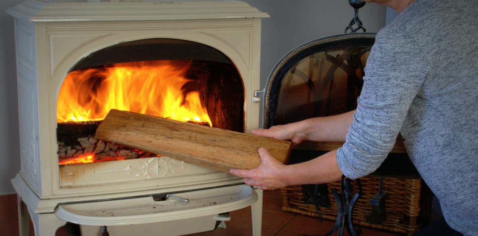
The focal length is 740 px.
[request] Give me a length estimate for the wood stove door opening near (145, 92). (Unit: m) Number only.
[reply] 0.40
[request] Roughly how long would you say the wooden log near (189, 141) is? (Unit: m) Number only.
[reply] 0.40
[request] Give me the range from the camera to the wood stove door opening near (145, 92). (Unit: m) Number only.
[reply] 1.63
[request] What's the spatial distance between the wood stove door opening near (145, 92) and the wooden log near (189, 141)? (Unit: m) Number only.
[reply] 0.18
